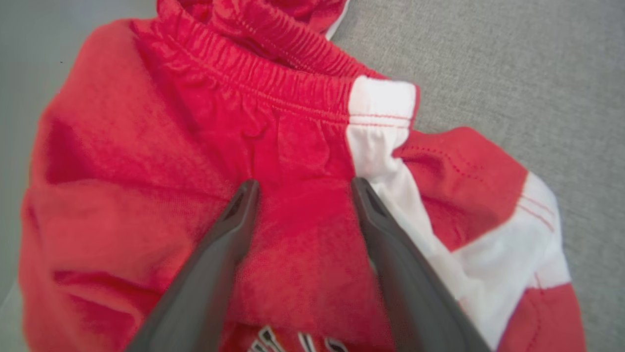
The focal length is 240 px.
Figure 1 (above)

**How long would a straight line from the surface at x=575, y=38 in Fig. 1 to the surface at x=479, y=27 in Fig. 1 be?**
Somewhere around 3.7cm.

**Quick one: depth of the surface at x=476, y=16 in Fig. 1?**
10.2cm from the camera.

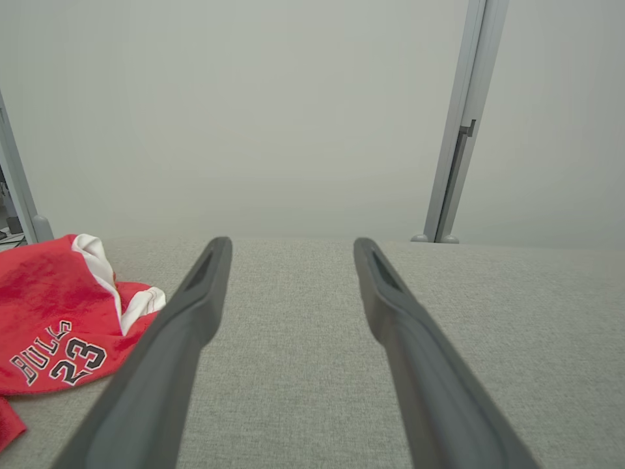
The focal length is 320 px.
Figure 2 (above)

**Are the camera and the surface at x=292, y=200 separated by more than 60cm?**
yes

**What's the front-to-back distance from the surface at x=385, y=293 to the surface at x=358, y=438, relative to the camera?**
Around 12.2cm, I think.

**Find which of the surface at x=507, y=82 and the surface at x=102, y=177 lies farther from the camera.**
My answer is the surface at x=102, y=177.

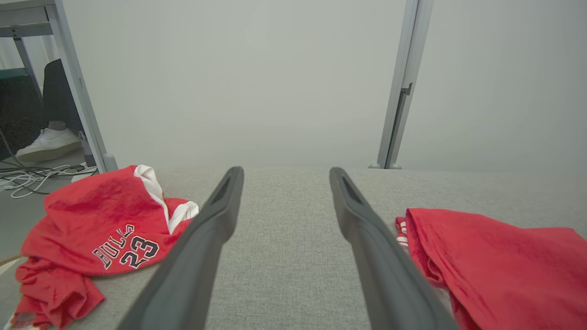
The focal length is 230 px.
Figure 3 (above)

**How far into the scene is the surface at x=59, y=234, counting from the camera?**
I'd estimate 22.4cm.

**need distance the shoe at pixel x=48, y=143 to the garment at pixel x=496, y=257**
It comes to 183.2cm.

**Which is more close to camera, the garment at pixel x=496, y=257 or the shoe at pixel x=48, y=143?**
The garment is closer.

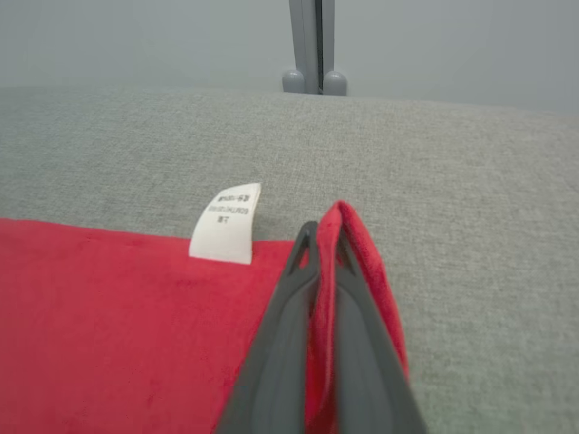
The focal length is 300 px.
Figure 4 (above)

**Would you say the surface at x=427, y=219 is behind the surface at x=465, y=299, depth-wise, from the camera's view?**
yes

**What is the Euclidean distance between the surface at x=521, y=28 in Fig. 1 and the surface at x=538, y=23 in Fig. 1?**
0.7cm

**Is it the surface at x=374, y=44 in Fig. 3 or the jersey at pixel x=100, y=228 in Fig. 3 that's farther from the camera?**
The farther one is the surface at x=374, y=44 in Fig. 3.

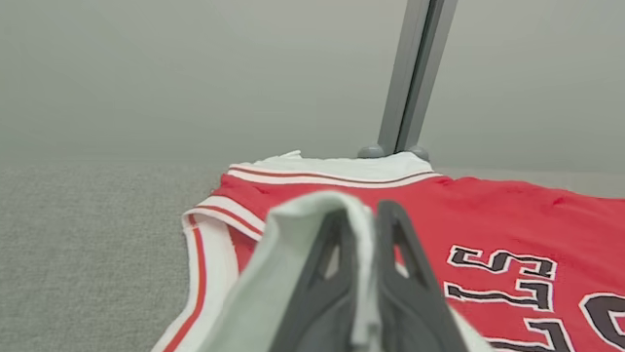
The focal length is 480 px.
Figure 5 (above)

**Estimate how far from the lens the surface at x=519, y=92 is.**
Estimated at 66.9cm.

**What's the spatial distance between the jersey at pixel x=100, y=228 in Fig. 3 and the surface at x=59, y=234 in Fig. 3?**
Straight line: 3.8cm.

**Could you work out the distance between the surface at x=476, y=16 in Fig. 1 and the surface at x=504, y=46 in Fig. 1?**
Roughly 1.9cm.

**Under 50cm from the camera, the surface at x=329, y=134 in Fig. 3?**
no

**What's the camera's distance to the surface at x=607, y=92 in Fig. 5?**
The surface at x=607, y=92 in Fig. 5 sits about 68.5cm away.

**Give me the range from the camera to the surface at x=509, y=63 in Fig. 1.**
Roughly 9.6cm.

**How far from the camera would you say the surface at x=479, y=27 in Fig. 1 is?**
The surface at x=479, y=27 in Fig. 1 sits about 10.1cm away.

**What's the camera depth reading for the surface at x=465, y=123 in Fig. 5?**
It's about 68.8cm away.

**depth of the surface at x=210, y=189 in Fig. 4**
I'd estimate 15.9cm.

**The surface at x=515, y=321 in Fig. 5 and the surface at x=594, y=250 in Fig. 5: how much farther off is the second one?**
6.7cm, approximately.

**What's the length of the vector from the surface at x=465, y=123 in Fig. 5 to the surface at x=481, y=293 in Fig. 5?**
approx 47.8cm

